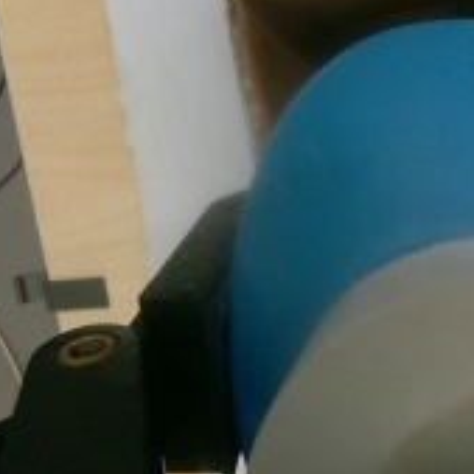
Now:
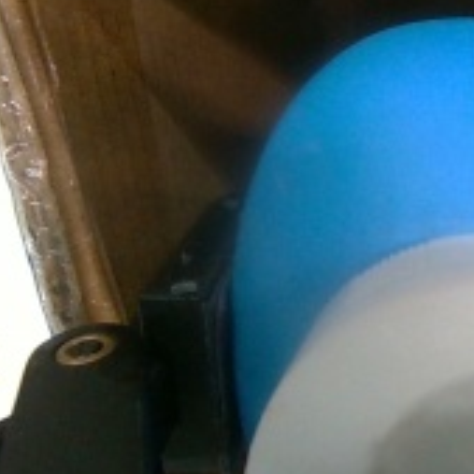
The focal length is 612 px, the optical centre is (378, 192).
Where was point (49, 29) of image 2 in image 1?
[253, 54]
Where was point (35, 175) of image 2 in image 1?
[250, 110]
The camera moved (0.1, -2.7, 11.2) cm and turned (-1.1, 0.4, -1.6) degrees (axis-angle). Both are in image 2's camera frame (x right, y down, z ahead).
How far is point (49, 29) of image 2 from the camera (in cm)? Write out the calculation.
Same point in image 1: (253, 54)
Lens distortion: small
With the camera's turn undone = (253, 54) rotated by (1.1, -0.4, 1.6) degrees = (252, 38)
Disparity in x = 252 - 49 = 203 px
Pixels from centre = 252 - 378 = -126 px
Depth = (focal length × move right - pixels from centre × move ahead) / disparity = (612 × 0.1 - (-126) × 11.2) / 203 = (61.2 - (-1411.2)) / 203 = 1472.4 / 203 = 7.3 cm
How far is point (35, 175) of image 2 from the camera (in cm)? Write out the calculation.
Same point in image 1: (250, 110)
Lens distortion: small
With the camera's turn undone = (250, 110) rotated by (1.1, -0.4, 1.6) degrees = (248, 94)
Disparity in x = 248 - 35 = 213 px
Pixels from centre = 248 - 378 = -130 px
Depth = (focal length × move right - pixels from centre × move ahead) / disparity = (612 × 0.1 - (-130) × 11.2) / 213 = (61.2 - (-1456)) / 213 = 1517.2 / 213 = 7.1 cm
